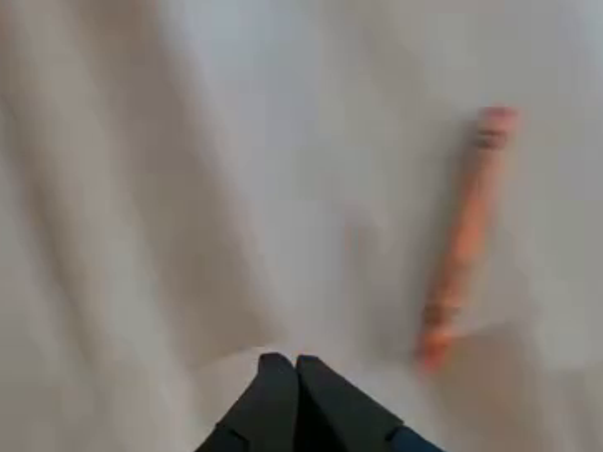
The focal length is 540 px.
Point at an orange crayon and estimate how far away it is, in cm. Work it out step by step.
Location: (498, 119)
Endpoints: (428, 366), (502, 106)
Apparent size = √((502 - 428)² + (366 - 106)²) = 270 px
Actual size ≈ 9.3 cm
Distance = focal length · actual size / apparent size = 540 · 9.3 / 270 = 18.6 cm
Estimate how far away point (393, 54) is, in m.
0.19
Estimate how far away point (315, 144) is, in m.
0.20
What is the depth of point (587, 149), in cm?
17.7
